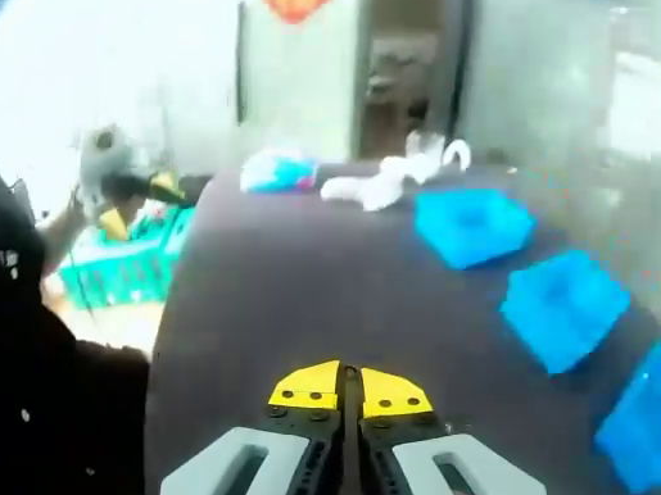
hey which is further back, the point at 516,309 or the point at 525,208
The point at 525,208.
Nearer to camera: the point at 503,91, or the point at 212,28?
The point at 503,91.
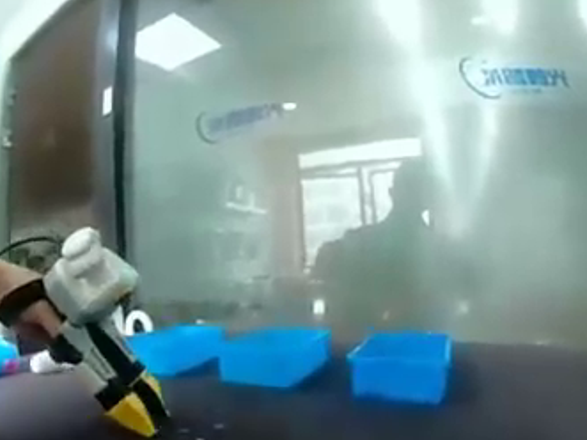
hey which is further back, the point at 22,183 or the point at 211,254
The point at 22,183.
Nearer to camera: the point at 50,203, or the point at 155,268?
The point at 155,268.
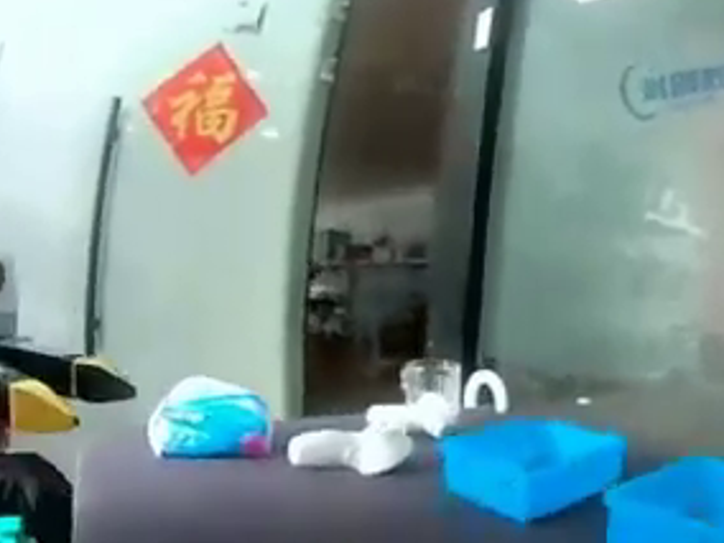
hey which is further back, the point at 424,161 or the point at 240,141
The point at 240,141.
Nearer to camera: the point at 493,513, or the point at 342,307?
The point at 493,513.
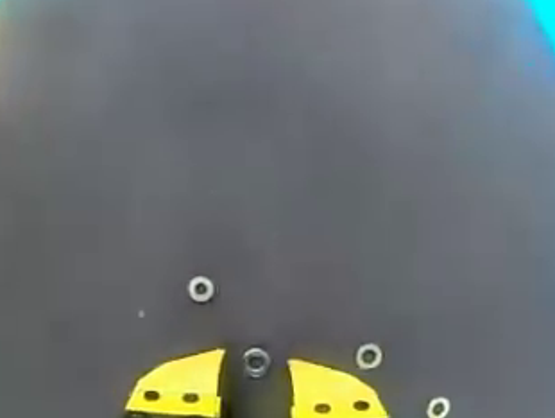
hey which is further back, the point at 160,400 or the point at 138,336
The point at 138,336.
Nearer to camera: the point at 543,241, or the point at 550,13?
The point at 543,241.
